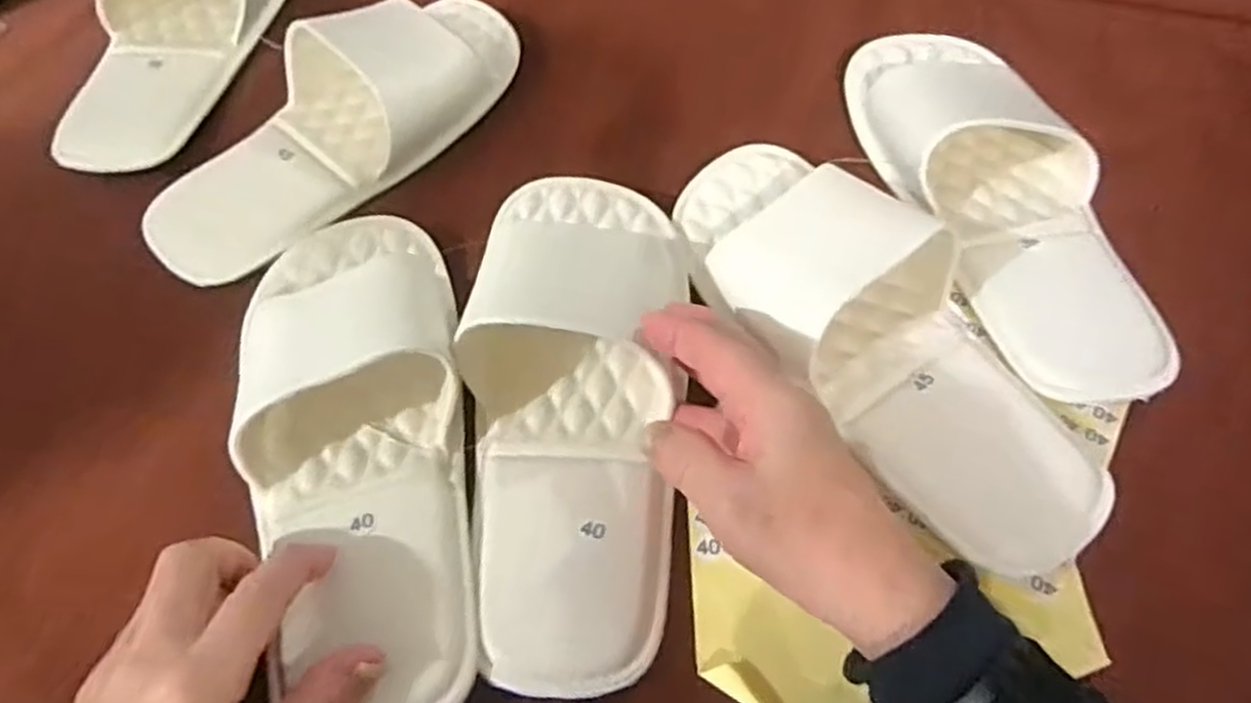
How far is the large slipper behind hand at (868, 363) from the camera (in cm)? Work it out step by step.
Edges: (721, 154), (1090, 541)
True size parallel to the image plane ≈ 25.9 cm
Apparent size = √((1090 − 721)² + (541 − 154)²) = 535 px
Focal length ≈ 800 px
Depth = focal length × true size / apparent size = 800 × 25.9 / 535 = 38.7 cm
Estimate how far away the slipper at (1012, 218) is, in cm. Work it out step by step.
Edges: (896, 34), (1145, 400)
True size parallel to the image plane ≈ 24.2 cm
Apparent size = √((1145 − 896)² + (400 − 34)²) = 443 px
Depth = focal length × true size / apparent size = 800 × 24.2 / 443 = 43.7 cm
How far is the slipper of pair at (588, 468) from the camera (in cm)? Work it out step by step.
Edges: (578, 176), (558, 698)
True size parallel to the image plane ≈ 24.5 cm
Apparent size = √((578 − 558)² + (698 − 176)²) = 522 px
Depth = focal length × true size / apparent size = 800 × 24.5 / 522 = 37.5 cm
